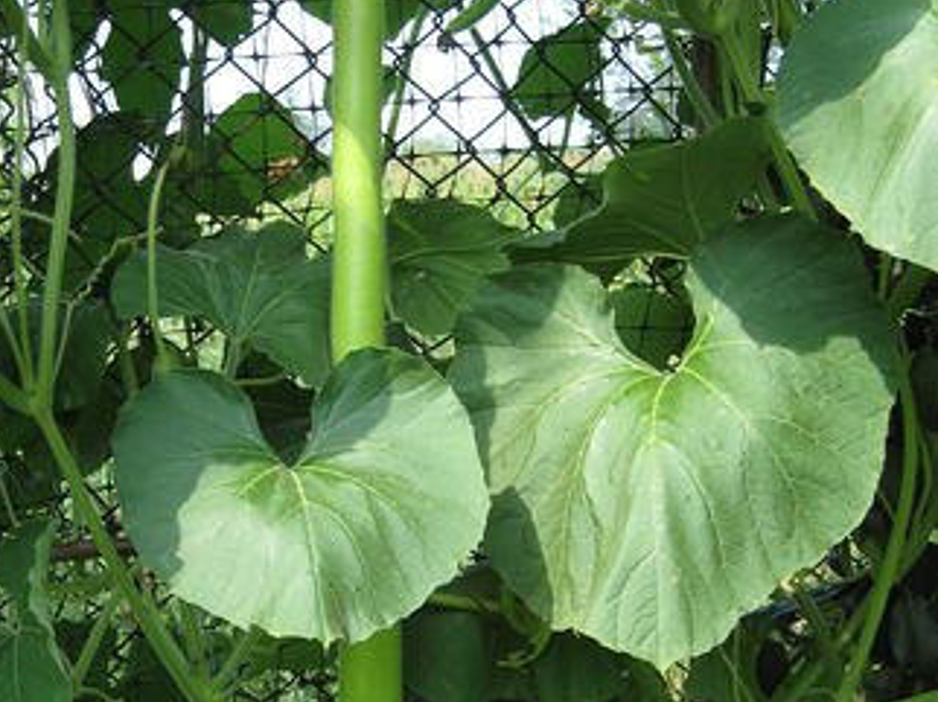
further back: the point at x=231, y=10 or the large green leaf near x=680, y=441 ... point at x=231, y=10
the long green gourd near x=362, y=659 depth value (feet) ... 4.8
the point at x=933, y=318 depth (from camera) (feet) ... 5.4
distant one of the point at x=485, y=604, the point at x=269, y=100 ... point at x=269, y=100
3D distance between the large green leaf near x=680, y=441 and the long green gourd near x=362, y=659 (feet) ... 0.7
